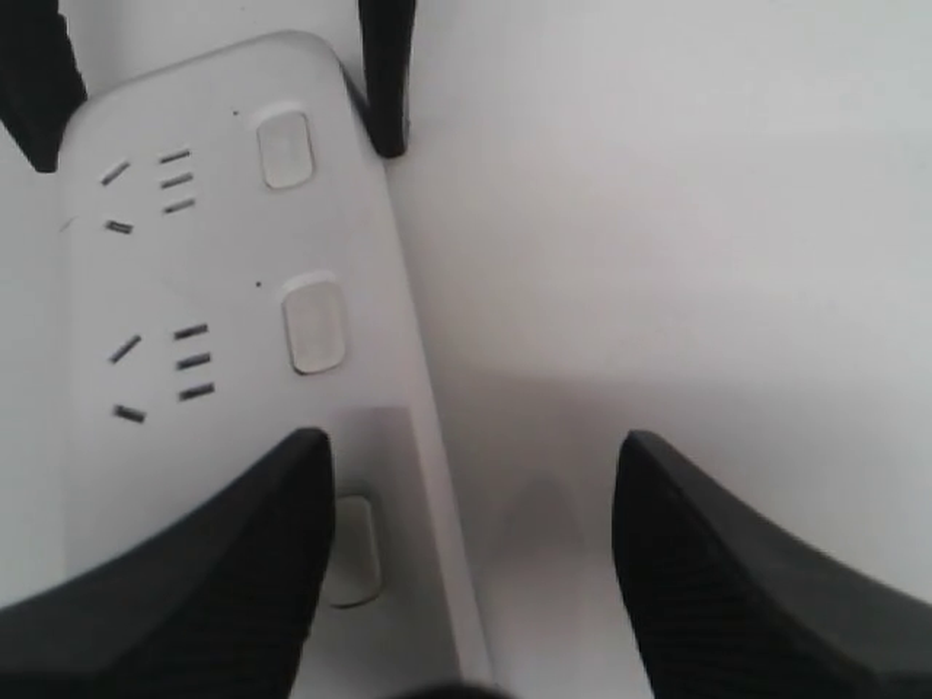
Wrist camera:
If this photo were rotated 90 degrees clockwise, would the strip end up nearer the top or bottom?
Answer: top
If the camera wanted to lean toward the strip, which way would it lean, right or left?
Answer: left
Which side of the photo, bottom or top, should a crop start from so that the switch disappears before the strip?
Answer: bottom
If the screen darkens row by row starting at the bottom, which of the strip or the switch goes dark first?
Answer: the switch
